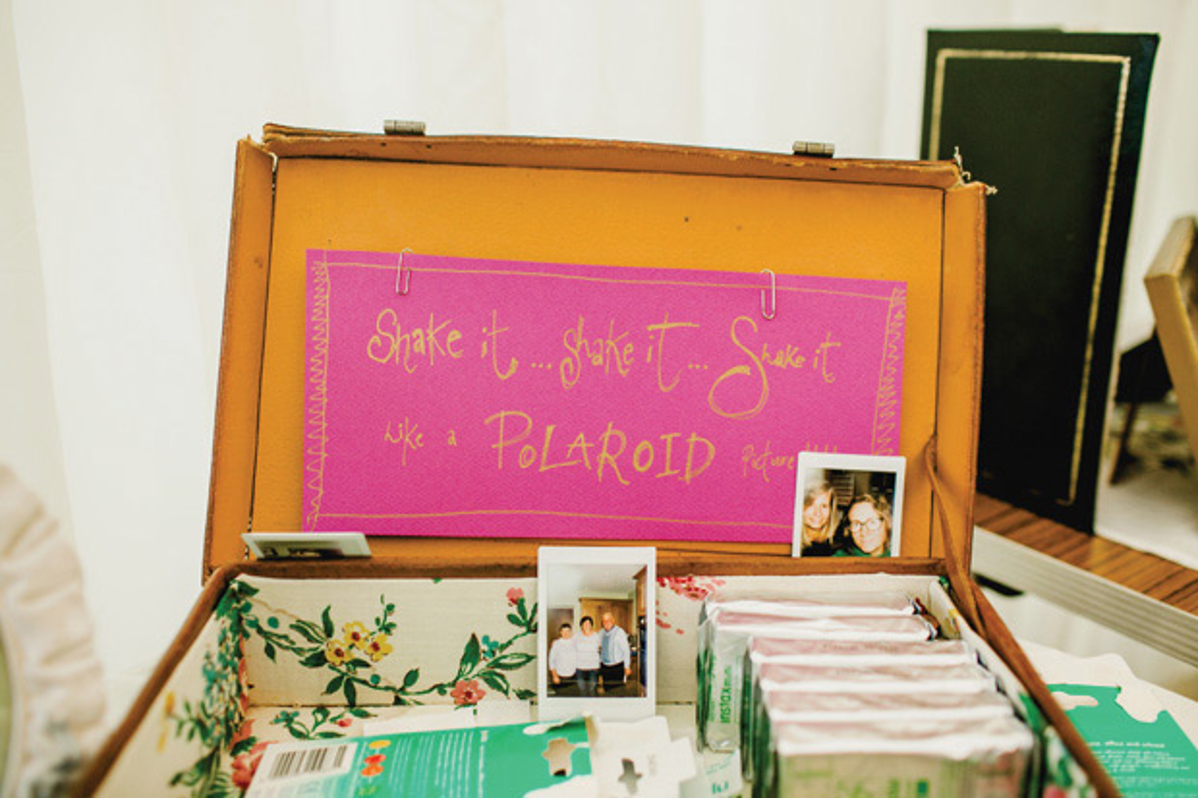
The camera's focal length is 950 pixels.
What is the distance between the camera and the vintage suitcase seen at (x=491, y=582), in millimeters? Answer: 452mm.
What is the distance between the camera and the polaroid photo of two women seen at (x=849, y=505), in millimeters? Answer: 482mm.
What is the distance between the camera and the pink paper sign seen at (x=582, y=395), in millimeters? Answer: 482mm.
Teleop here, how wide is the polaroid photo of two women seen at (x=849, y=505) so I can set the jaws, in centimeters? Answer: That'd be about 5.5cm.
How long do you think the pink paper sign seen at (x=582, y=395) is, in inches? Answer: 11.9in, roughly.
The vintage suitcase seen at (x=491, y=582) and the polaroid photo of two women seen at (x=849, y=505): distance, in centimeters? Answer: 18.4cm or so.
